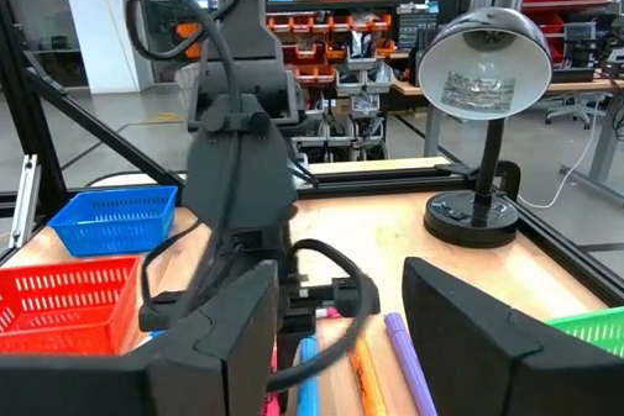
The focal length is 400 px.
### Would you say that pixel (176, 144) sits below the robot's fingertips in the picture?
no

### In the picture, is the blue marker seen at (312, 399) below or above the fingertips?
below

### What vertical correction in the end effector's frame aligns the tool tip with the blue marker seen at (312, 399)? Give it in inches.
down by 7.7

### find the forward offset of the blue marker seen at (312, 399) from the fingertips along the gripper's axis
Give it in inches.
5.6

